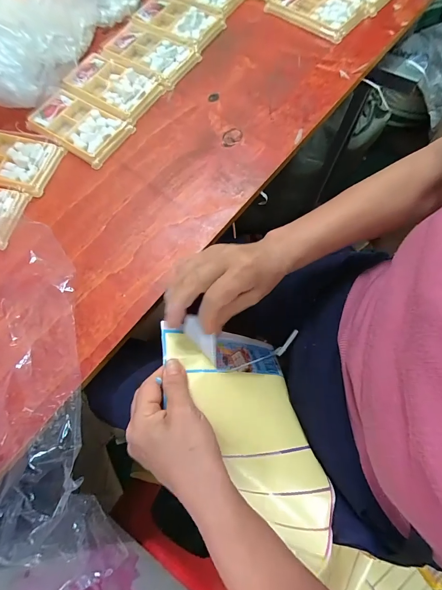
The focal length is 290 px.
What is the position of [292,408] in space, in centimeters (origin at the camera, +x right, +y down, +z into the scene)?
(8.3, 13.2, 33.7)

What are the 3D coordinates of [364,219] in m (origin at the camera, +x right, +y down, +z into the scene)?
(0.152, -0.080, 0.307)

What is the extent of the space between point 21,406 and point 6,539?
0.11 metres

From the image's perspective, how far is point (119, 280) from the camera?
12.85 inches

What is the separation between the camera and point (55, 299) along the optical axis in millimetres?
317

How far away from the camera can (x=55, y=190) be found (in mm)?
372

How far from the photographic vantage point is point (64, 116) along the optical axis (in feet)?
1.29

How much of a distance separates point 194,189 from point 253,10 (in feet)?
1.10

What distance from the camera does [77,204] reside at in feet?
1.19

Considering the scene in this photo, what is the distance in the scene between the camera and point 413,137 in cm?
98.0

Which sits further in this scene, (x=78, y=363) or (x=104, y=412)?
(x=104, y=412)

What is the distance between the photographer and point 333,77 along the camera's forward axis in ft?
1.32

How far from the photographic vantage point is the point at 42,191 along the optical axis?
1.213ft

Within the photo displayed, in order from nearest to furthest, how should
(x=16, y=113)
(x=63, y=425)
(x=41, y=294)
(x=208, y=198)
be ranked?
(x=63, y=425) → (x=41, y=294) → (x=208, y=198) → (x=16, y=113)

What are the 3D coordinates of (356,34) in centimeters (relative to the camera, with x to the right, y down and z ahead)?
(19.9, -38.2, 42.5)

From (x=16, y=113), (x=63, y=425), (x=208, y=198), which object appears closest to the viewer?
(x=63, y=425)

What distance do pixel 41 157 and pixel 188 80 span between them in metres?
0.23

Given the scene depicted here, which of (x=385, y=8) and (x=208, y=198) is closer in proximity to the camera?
(x=208, y=198)

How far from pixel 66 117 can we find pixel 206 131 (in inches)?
7.57

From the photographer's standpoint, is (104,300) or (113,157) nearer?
(104,300)

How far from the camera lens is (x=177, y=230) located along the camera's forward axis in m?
0.34

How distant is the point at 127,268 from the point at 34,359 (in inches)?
5.20

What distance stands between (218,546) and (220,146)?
405mm
